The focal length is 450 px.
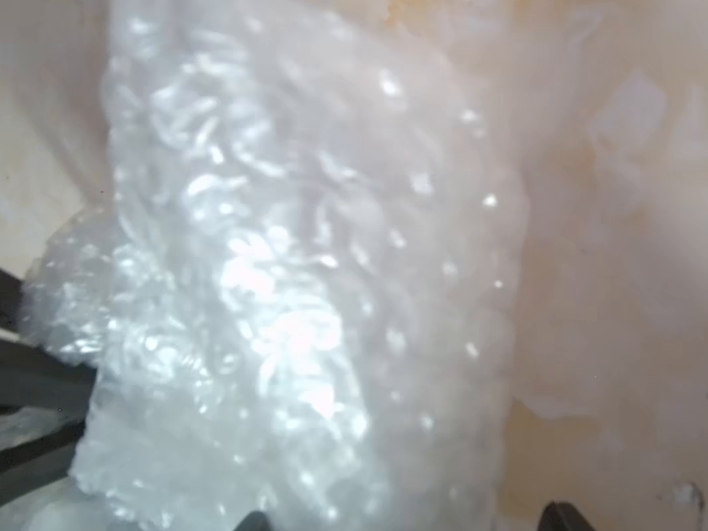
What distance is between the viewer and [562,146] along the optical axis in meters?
0.107

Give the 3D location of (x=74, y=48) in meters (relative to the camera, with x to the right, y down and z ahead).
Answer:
(-0.150, -0.110, 0.272)

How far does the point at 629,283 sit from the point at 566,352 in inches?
0.82

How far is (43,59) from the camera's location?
295mm

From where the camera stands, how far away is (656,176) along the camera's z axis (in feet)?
0.309

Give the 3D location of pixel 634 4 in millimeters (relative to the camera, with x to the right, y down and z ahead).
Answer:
(66, -57, 100)

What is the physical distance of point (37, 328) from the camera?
12.5 cm

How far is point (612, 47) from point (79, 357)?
0.481 ft

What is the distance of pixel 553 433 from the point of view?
0.103m

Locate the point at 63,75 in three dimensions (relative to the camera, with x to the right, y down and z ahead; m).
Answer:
(-0.158, -0.098, 0.276)

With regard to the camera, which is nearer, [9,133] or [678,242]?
[678,242]

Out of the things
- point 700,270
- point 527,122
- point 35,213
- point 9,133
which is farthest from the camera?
point 9,133

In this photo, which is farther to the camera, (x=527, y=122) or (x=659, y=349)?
(x=527, y=122)

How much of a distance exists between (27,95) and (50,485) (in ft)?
0.840

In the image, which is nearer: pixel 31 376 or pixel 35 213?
pixel 31 376

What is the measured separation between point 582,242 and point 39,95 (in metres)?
0.317

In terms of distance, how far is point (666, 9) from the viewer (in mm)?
96

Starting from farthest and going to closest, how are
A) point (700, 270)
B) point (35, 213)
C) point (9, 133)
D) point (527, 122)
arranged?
point (9, 133) → point (35, 213) → point (527, 122) → point (700, 270)

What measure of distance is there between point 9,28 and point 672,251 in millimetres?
403

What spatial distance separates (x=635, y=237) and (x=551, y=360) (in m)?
0.033

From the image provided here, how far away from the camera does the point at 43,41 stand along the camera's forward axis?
11.68 inches

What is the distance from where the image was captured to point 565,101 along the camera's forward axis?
0.353ft

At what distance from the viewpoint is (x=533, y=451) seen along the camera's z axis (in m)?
0.106
